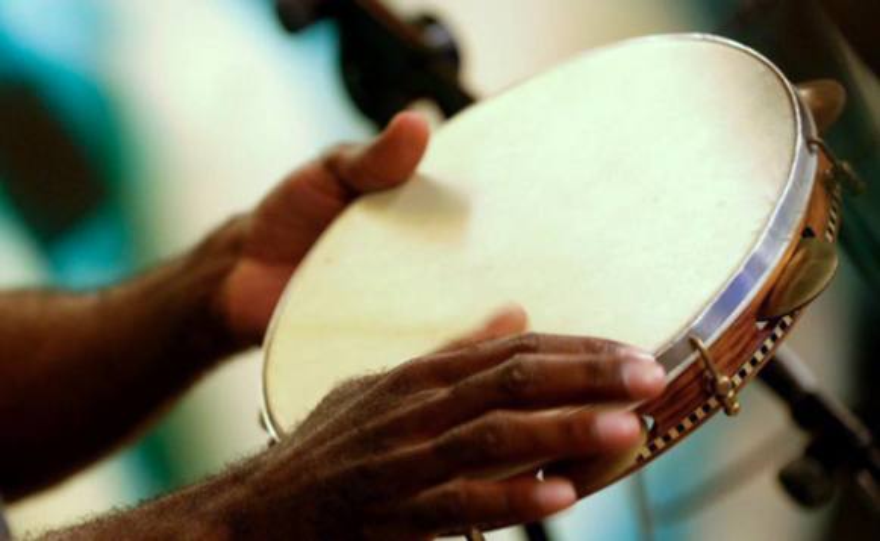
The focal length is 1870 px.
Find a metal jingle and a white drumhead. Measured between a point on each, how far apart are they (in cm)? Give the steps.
Metal jingle: pixel (801, 278), depth ~ 75.3 cm
White drumhead: pixel (550, 214), depth ~ 87.2 cm
Difference in the image plane ~ 9.9 cm
Depth difference = 87.2 - 75.3 = 11.9 cm
Total distance = sqrt(difference in the image plane**2 + depth difference**2) = sqrt(9.9**2 + 11.9**2) = 15.5 cm
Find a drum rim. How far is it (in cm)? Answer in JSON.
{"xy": [733, 287], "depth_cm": 75.2}
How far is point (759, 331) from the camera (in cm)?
75.8
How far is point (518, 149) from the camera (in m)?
0.929
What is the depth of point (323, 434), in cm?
74.6
